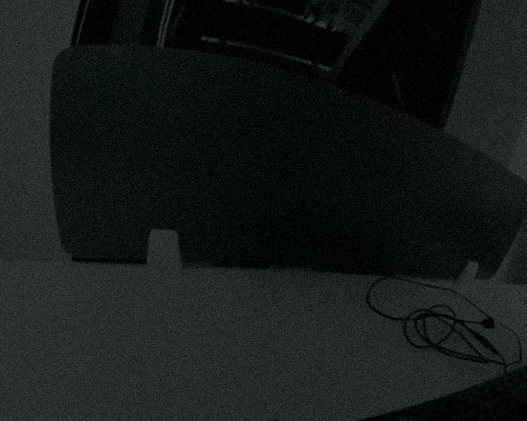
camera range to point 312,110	12.3in
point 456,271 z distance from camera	16.9in
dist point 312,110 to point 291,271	8.8in
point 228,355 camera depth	8.8in
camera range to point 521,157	17.9in
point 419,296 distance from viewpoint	14.4in
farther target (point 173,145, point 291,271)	Point 291,271
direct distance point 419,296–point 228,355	12.9in
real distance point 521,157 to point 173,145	27.7in
